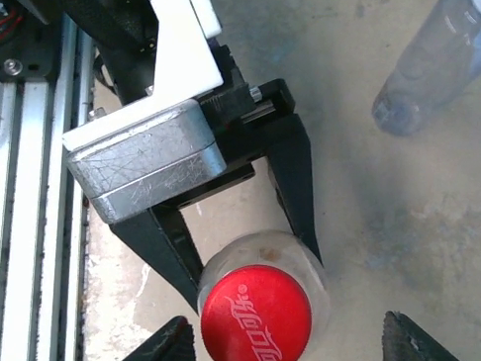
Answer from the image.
Question: Would the camera flash's light be stronger by the time it reached the bottle at (477, 21) than at the red cap at (257, 311)?
A: yes B: no
Answer: B

Question: In a left-right mirrored copy of the photo, which side of the bottle at (477, 21) is the red cap at (257, 311) on, left or right?
A: right B: left
Answer: A

Question: If a lamp at the camera lit two equally pale objects, which would get more light, the bottle at (477, 21) or the red cap at (257, 311)?
A: the bottle B: the red cap
Answer: B

Question: Shifting my gaze from the bottle at (477, 21) to the red cap at (257, 311) in this shot, do my eyes move right or left?
A: left B: right
Answer: A

